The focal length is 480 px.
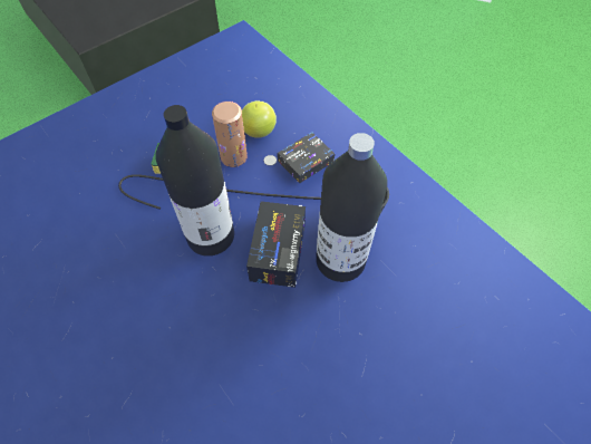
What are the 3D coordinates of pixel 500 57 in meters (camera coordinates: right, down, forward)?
(0.892, -0.718, 2.121)

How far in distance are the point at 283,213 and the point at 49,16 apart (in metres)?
1.549

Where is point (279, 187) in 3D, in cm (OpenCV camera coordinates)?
(-3.2, -6.6, 93.5)

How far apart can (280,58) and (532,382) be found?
2.734 ft

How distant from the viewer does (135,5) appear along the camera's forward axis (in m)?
1.850

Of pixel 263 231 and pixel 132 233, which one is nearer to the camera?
pixel 263 231

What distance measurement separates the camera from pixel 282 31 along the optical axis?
2.214m

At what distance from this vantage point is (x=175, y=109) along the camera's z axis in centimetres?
61.8

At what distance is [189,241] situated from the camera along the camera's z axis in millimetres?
835

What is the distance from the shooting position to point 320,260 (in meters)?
0.812

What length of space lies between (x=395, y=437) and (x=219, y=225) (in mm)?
415

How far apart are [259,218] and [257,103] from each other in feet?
0.874

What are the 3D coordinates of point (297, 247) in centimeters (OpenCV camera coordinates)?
(0.2, 4.1, 79.9)

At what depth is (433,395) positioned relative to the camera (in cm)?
73.6

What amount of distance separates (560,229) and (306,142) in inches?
45.01

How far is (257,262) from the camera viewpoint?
0.784 m

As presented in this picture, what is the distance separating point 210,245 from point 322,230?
21.3cm

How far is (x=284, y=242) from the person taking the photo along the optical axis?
2.635ft

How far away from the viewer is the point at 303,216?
0.830m
